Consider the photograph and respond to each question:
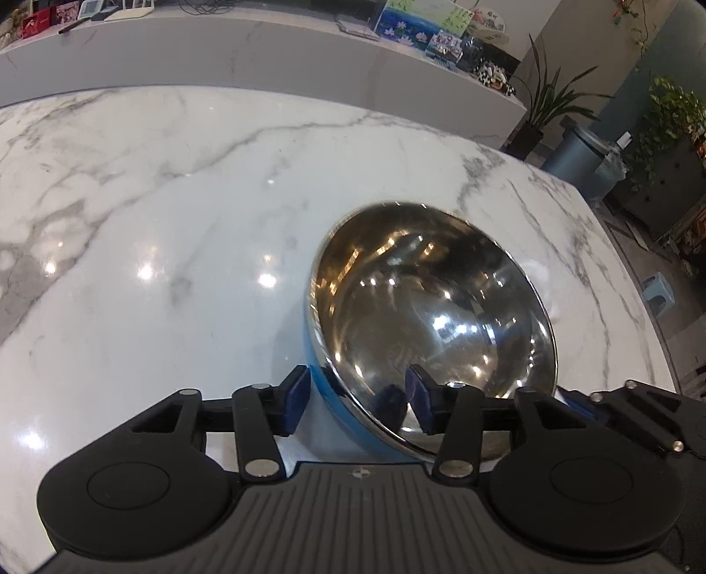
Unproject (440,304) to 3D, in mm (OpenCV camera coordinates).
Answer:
(49, 6, 194)

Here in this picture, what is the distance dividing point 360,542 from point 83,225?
231mm

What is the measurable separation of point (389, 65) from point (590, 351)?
1189 mm

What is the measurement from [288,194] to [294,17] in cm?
119.7

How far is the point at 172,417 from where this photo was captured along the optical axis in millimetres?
79

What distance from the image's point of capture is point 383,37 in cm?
105.3

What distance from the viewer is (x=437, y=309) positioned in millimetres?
192

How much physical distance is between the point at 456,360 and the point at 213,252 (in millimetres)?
157

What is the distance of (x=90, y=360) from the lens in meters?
0.124

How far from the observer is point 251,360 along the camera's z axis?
0.159m

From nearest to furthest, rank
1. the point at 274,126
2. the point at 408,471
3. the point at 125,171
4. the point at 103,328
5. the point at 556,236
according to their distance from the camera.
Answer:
1. the point at 408,471
2. the point at 103,328
3. the point at 125,171
4. the point at 274,126
5. the point at 556,236

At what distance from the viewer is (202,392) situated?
0.141 metres

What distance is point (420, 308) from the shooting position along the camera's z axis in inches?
7.44

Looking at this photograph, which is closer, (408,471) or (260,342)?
(408,471)

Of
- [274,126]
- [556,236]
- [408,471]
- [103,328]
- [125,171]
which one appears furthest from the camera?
[556,236]

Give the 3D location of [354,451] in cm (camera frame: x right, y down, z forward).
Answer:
(-0.2, 7.8, 15.2)

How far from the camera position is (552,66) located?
3.731 feet

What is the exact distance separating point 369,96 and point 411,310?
1.215m

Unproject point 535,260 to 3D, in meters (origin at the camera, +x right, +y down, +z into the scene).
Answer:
(0.181, -0.035, 0.303)

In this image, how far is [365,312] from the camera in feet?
0.608

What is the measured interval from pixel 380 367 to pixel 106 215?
7.92 inches

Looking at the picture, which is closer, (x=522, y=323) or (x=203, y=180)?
(x=522, y=323)

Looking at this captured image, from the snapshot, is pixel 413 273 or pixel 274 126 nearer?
pixel 413 273
